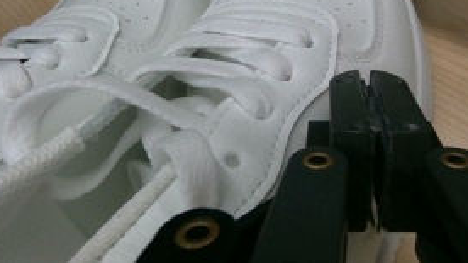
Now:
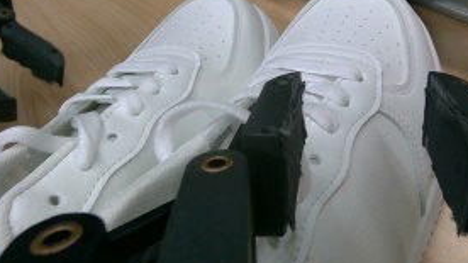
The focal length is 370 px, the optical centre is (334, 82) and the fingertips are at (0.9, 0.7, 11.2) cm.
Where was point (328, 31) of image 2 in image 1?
out of view
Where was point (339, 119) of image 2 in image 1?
[274, 99]
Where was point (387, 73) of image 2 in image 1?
[346, 36]
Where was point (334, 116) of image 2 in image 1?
[268, 95]
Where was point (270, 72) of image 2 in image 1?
[191, 36]
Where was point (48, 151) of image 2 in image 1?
out of view
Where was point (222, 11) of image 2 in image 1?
out of view
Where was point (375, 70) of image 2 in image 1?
[330, 32]
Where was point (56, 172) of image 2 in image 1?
out of view
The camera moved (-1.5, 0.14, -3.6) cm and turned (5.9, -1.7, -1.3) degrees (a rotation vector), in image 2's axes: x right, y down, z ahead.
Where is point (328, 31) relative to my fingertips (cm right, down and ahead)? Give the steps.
Match in image 1: out of view, so can't triangulate
Depth ≈ 18.7 cm
Right of the camera = (x - centre x) * depth / focal length = (328 - 334) * 18.7 / 370 = -0.3 cm
Down from the camera = (y - centre y) * depth / focal length = (31 - 82) * 18.7 / 370 = -2.6 cm
From the fingertips = (right, down, depth) - fingertips = (-0.3, -2.6, 18.7) - (0.9, 0.7, 11.2) = (-1.2, -3.3, 7.5) cm
Between the fingers? no
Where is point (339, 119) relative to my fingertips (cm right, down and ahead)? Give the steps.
Match in image 1: (274, 99)
Lens distortion: small
Without the rotation = (274, 99) rotated by (-5.9, 1.7, 1.3) degrees = (284, 136)
Disparity in x = 284 - 339 = -55 px
Pixels from centre = 284 - 334 = -50 px
Depth = (focal length * move right - pixels from centre * move ahead) / disparity = (370 * (-1.5) - (-50) * (-3.6)) / (-55) = (-555 - 180) / (-55) = -735 / (-55) = 13.4 cm
Right of the camera = (x - centre x) * depth / focal length = (339 - 334) * 13.4 / 370 = 0.2 cm
Down from the camera = (y - centre y) * depth / focal length = (119 - 82) * 13.4 / 370 = 1.3 cm
From the fingertips = (right, down, depth) - fingertips = (0.2, 1.3, 13.4) - (0.9, 0.7, 11.2) = (-0.7, 0.6, 2.2) cm
Between the fingers? no
